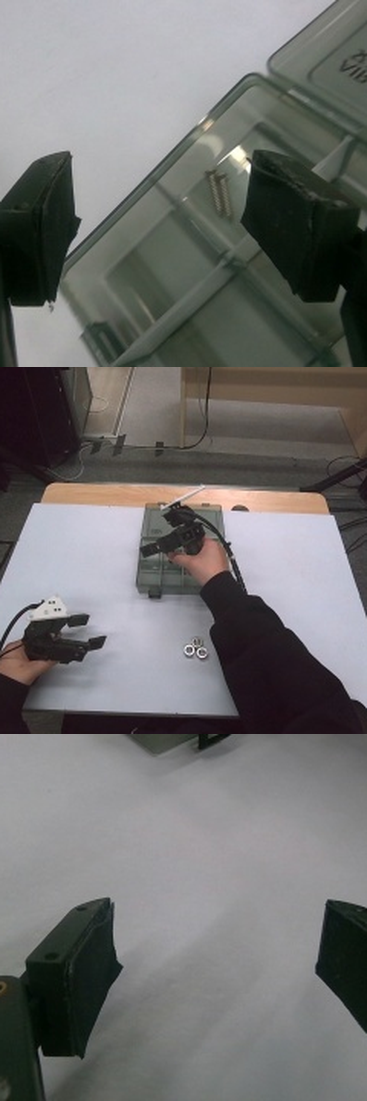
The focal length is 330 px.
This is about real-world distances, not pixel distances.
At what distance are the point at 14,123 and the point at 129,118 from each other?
0.102 metres

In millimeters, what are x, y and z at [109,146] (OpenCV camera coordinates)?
(-48, -24, 209)

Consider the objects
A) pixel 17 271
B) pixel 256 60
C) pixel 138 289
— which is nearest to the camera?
pixel 17 271

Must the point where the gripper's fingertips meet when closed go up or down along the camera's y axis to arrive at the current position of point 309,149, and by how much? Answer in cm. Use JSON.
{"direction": "up", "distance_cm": 2.3}

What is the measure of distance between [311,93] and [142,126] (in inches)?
3.74

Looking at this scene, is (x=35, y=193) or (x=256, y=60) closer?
(x=35, y=193)

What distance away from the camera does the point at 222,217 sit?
174mm

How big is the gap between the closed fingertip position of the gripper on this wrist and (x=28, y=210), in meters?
0.053

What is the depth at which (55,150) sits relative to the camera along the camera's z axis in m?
0.222

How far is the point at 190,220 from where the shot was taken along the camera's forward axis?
179 millimetres

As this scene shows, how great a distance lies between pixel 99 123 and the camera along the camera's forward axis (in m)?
0.217

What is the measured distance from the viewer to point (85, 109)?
0.225 metres

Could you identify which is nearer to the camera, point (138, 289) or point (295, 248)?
point (295, 248)

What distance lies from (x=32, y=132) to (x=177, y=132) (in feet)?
0.377

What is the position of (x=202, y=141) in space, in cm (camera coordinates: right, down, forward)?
(1.0, -2.4, 19.1)

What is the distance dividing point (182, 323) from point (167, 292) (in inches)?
0.64

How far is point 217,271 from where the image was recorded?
0.429 feet

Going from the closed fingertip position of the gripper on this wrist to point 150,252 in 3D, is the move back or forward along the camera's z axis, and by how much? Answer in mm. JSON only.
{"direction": "forward", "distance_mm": 67}

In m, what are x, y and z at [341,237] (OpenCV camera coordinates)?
(0.034, 0.012, 0.078)

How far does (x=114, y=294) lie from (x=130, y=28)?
0.594 ft

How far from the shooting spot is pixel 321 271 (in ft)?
0.264

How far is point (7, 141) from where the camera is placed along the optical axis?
0.241 meters

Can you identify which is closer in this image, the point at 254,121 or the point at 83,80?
the point at 254,121

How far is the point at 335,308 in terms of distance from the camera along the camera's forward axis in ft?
0.490

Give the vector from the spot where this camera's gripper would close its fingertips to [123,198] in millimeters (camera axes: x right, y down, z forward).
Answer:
(-29, 2, 82)

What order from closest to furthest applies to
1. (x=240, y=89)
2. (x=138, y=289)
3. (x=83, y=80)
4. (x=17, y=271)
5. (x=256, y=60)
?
(x=17, y=271) → (x=240, y=89) → (x=138, y=289) → (x=256, y=60) → (x=83, y=80)

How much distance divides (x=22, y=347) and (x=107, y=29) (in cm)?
22.3
